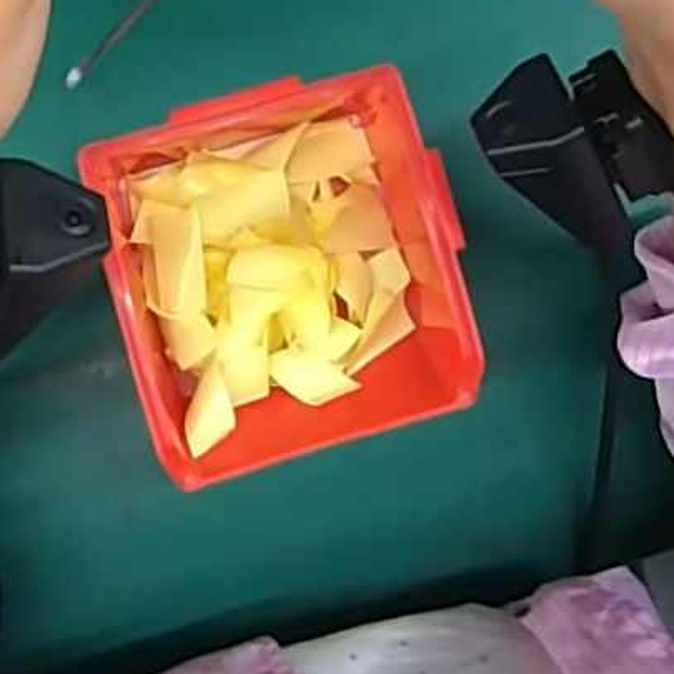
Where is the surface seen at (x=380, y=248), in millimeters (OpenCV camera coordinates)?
(18, -38, 394)

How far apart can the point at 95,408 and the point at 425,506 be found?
0.506 ft

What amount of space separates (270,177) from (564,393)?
6.44 inches

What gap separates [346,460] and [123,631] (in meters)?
0.121

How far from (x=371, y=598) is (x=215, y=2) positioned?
27.0cm

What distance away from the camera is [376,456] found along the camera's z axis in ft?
1.402

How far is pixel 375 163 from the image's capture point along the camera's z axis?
392 mm

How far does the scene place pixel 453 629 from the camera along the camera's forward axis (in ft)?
1.158

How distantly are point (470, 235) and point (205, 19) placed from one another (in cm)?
15.2

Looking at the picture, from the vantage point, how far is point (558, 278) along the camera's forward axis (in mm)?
414

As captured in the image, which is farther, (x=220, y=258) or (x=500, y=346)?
(x=500, y=346)

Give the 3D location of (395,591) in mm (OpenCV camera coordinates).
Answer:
(26, 113, 424)

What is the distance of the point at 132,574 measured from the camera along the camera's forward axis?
0.395 metres

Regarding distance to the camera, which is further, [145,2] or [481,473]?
[481,473]

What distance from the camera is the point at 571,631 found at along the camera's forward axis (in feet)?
1.018

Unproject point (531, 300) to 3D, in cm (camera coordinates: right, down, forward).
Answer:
(8.7, -1.7, 42.0)

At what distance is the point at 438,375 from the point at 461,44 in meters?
0.145

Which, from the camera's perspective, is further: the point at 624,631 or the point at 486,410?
the point at 486,410

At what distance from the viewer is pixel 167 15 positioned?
0.376 m

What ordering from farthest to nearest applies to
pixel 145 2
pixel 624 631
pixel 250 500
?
pixel 250 500, pixel 145 2, pixel 624 631

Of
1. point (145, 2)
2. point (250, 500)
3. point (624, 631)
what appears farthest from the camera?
point (250, 500)

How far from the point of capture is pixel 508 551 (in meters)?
0.425

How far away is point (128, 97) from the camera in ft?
1.261
